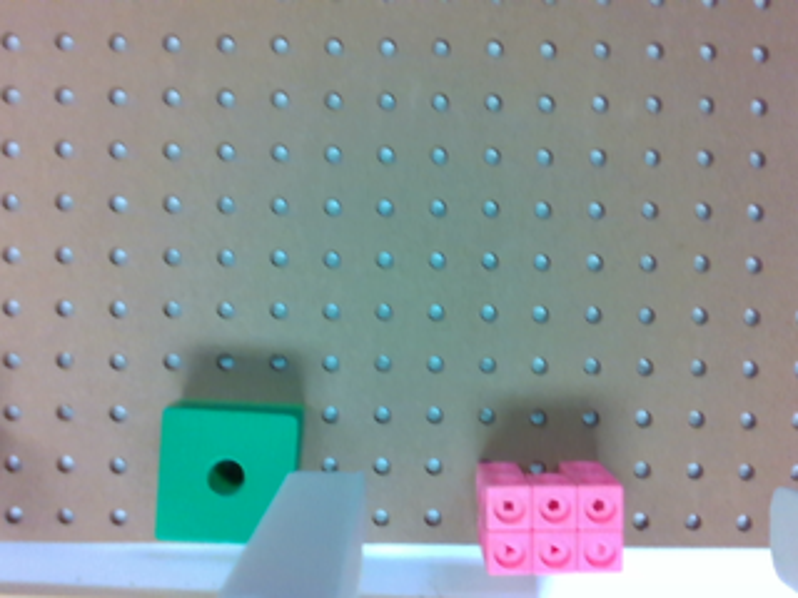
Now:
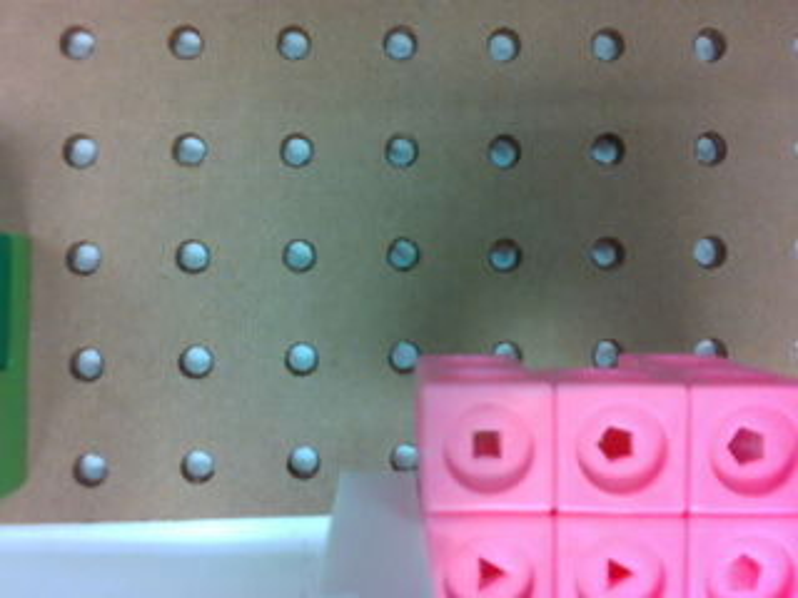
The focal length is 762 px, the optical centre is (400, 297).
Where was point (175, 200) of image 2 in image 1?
[375, 387]
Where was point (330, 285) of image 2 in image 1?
[448, 430]
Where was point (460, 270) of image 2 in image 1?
[514, 425]
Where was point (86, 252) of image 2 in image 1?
[329, 409]
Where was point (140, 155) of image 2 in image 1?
[359, 366]
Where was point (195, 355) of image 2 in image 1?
[380, 461]
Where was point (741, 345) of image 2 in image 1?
[657, 466]
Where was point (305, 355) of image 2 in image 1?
[435, 464]
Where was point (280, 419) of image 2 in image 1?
[422, 496]
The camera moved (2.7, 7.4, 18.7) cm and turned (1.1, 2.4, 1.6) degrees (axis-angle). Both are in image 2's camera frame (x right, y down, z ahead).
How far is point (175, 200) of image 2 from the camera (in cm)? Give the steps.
Match in image 1: (375, 387)
Lens distortion: small
Corrected for the turn = (375, 387) rotated by (-1.1, -2.4, -1.6) degrees = (346, 403)
Disparity in y = 403 − 200 = 203 px
Pixels from centre = 403 − 297 = 106 px
Depth = (focal length × move down − pixels from centre × move ahead) ÷ disparity = (762 × 7.4 − 106 × 18.7) ÷ 203 = (5638.8 − 1982.2) ÷ 203 = 3656.6 ÷ 203 = 18.0 cm
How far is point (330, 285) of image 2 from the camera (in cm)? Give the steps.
Match in image 1: (448, 430)
Lens distortion: small
Corrected for the turn = (448, 430) rotated by (-1.1, -2.4, -1.6) degrees = (420, 444)
Disparity in y = 444 − 285 = 159 px
Pixels from centre = 444 − 297 = 147 px
Depth = (focal length × move down − pixels from centre × move ahead) ÷ disparity = (762 × 7.4 − 147 × 18.7) ÷ 159 = (5638.8 − 2748.9) ÷ 159 = 2889.9 ÷ 159 = 18.2 cm
